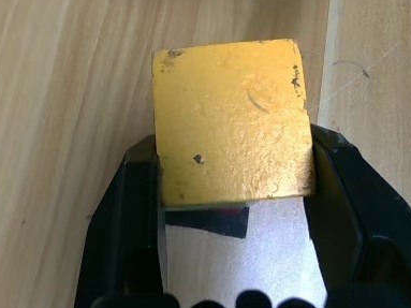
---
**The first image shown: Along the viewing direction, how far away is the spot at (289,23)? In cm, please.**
26.5 centimetres

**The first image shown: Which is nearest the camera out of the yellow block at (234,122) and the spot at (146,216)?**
The spot at (146,216)

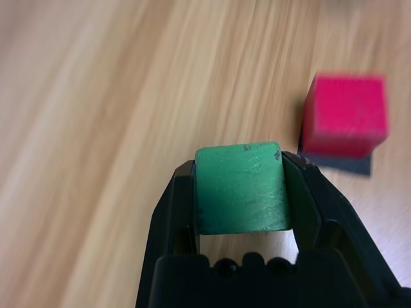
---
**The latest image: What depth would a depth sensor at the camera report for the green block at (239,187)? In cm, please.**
11.4 centimetres

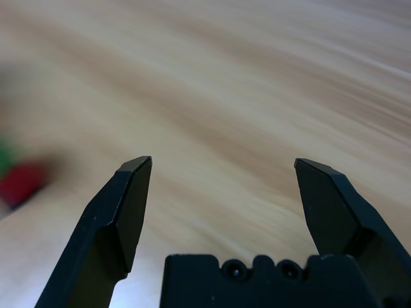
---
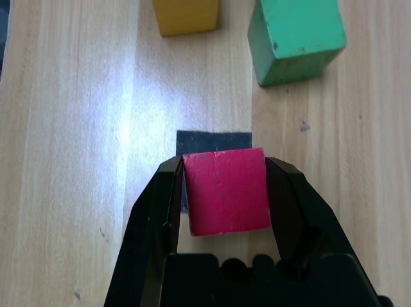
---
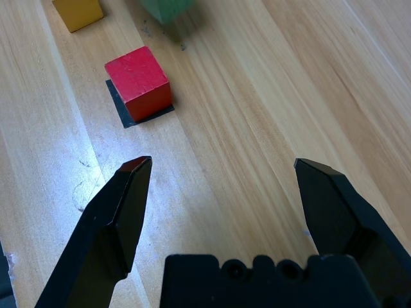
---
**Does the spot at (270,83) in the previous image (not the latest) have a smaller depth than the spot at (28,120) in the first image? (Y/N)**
Y

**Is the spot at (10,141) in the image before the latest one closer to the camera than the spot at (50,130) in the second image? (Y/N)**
Y

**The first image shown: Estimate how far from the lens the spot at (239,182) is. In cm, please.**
11.2 centimetres

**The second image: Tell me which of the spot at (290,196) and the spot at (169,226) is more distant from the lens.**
The spot at (290,196)

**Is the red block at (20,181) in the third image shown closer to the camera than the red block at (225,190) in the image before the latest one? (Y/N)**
N

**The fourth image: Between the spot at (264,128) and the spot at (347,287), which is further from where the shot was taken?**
The spot at (264,128)

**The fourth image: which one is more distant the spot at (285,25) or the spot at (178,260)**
The spot at (285,25)

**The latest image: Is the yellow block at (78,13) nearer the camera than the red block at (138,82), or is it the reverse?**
The red block

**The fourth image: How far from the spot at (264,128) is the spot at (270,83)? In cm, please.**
3.0 centimetres

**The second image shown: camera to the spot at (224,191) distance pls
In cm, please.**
11.4 centimetres

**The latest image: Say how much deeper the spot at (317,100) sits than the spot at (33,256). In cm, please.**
5.1 centimetres

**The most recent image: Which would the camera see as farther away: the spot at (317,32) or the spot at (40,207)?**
The spot at (317,32)

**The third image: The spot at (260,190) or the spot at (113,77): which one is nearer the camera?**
The spot at (260,190)

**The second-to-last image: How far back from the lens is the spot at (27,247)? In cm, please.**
15.8 centimetres

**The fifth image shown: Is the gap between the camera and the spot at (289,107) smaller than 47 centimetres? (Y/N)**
Y

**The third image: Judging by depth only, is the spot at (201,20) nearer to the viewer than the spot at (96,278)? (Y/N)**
N

